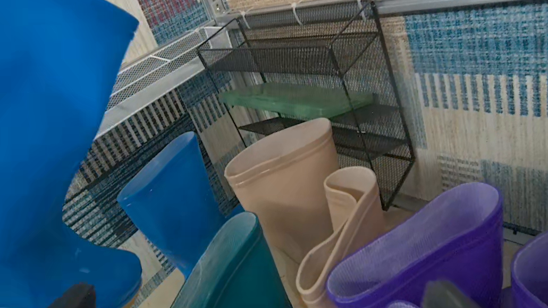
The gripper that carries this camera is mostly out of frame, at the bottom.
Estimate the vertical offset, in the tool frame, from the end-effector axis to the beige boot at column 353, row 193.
Down: 168 millimetres.
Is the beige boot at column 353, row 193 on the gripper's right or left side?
Right!
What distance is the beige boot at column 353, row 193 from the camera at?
Roughly 389 millimetres.
